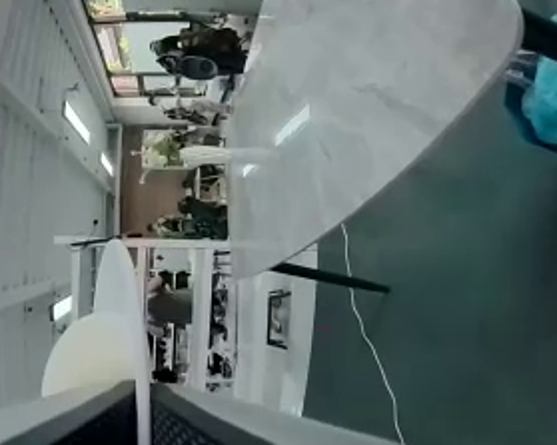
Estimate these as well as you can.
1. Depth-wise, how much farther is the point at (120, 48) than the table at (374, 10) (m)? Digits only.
3.71
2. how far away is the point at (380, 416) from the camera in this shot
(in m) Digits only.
1.31
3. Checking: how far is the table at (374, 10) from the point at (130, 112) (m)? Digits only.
5.11
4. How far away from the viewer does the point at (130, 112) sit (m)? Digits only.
4.53
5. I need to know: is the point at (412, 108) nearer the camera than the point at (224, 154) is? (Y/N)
Y
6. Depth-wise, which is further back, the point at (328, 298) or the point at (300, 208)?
point at (328, 298)
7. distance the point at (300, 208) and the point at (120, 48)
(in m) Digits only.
5.11
